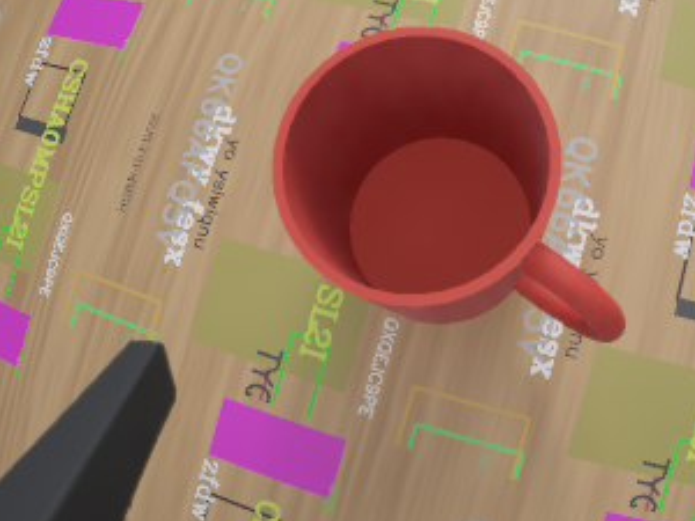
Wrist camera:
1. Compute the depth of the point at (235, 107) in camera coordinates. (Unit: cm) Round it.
30 cm
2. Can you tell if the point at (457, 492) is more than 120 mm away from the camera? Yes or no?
yes
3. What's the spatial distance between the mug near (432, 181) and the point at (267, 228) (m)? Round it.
0.07 m
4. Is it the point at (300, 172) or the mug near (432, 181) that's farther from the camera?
the mug near (432, 181)
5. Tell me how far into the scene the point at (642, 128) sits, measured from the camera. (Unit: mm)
259 mm
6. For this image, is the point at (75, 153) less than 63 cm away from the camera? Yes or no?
yes
